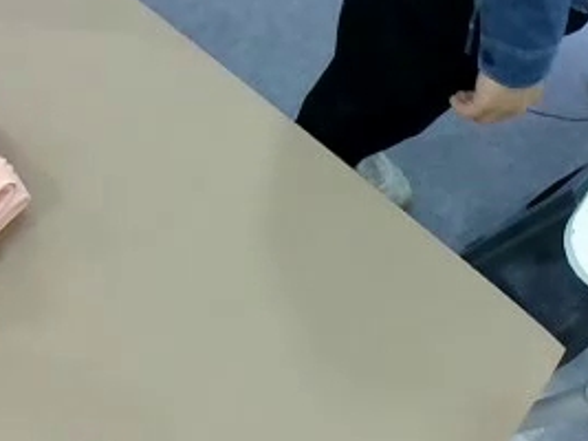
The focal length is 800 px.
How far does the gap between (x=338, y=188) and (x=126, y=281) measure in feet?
0.73

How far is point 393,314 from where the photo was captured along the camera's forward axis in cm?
74.4

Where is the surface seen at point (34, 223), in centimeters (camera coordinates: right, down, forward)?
(-24.0, 0.1, 70.9)

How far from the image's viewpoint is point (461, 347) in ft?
2.45

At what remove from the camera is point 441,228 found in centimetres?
177.6

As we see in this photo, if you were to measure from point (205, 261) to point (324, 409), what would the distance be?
6.80 inches

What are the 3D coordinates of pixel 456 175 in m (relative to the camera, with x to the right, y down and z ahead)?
(0.378, -0.107, 1.826)

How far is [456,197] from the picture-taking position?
1808 millimetres

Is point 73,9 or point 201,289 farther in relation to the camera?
point 73,9

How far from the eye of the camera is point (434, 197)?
179.8 centimetres

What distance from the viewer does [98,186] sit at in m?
0.73

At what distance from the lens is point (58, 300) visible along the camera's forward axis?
0.69 m

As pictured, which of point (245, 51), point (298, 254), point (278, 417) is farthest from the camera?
point (245, 51)

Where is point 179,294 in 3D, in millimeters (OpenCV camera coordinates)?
(-104, 66, 713)

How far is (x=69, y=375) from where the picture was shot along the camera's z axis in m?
0.67

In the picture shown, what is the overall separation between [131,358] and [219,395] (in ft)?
0.28

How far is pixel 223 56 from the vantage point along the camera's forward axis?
1815 mm

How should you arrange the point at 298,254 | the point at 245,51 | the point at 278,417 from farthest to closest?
the point at 245,51, the point at 298,254, the point at 278,417

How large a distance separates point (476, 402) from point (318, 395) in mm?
155

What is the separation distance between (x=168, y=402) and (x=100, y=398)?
0.197ft

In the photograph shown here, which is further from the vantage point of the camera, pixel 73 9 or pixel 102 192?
pixel 73 9
